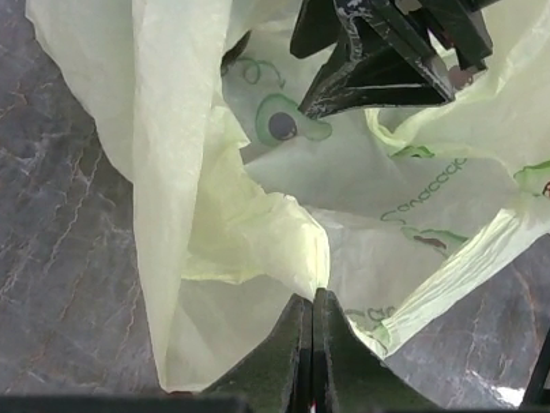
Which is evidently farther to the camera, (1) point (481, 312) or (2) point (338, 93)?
(1) point (481, 312)

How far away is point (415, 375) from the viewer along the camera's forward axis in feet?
1.280

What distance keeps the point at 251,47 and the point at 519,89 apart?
7.41 inches

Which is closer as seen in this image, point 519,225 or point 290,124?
point 519,225

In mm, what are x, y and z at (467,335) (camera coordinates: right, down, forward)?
(158, 106, 420)

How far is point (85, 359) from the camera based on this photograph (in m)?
0.301

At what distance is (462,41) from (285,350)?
16.3cm

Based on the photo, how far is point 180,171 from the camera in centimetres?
19.6

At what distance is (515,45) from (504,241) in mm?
124

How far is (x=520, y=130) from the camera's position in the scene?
0.976 ft

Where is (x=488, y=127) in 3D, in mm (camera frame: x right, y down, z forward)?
(129, -48, 316)

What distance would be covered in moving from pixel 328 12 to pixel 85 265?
0.633 ft

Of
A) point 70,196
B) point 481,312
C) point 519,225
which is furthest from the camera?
point 481,312

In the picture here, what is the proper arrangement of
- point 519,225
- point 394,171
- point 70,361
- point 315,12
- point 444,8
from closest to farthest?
point 444,8
point 519,225
point 315,12
point 70,361
point 394,171

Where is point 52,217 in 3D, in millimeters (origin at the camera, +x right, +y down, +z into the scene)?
(-126, 7, 313)

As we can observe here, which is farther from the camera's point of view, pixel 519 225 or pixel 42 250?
pixel 42 250

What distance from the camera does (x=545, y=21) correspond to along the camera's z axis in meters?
0.284

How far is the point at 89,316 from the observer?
30.8 centimetres

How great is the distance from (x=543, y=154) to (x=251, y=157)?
18.5 cm

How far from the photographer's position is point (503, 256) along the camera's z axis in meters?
0.244

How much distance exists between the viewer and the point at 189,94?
201mm

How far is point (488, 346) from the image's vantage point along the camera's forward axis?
42.7 cm

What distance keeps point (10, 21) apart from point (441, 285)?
0.288 m
